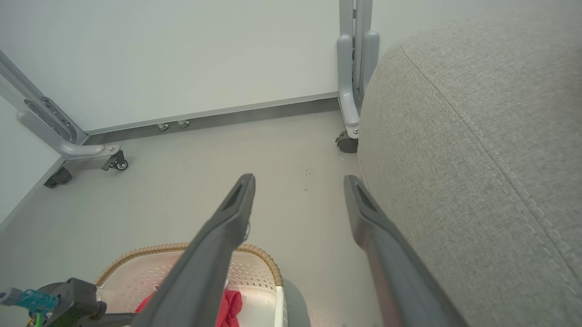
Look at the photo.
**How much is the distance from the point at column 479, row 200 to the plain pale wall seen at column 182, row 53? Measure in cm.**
about 69.9 centimeters

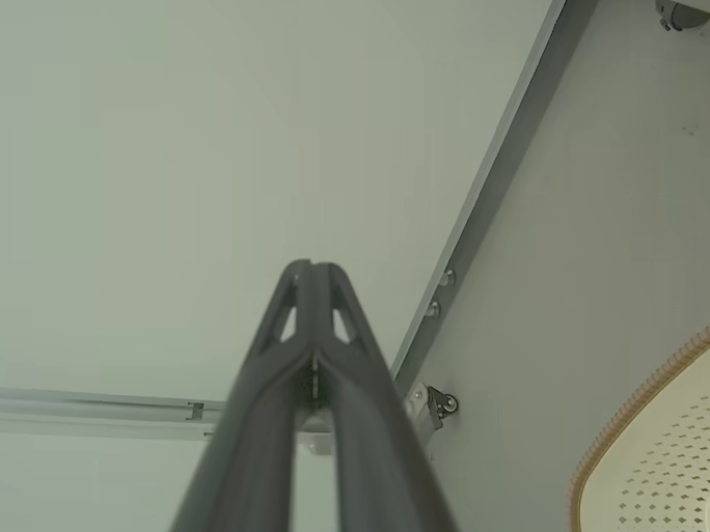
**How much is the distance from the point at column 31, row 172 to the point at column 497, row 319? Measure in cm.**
about 79.4 centimeters

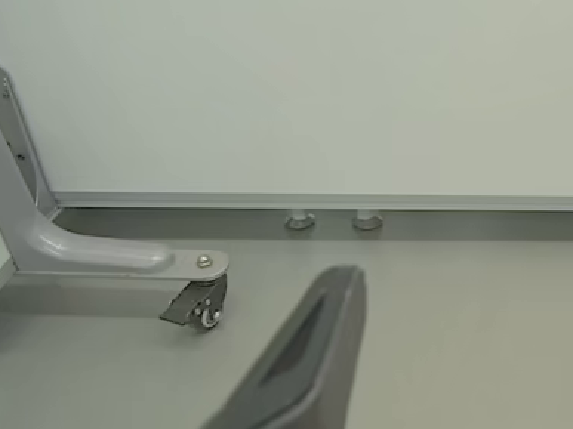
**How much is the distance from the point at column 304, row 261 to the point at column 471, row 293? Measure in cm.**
about 20.7 centimeters

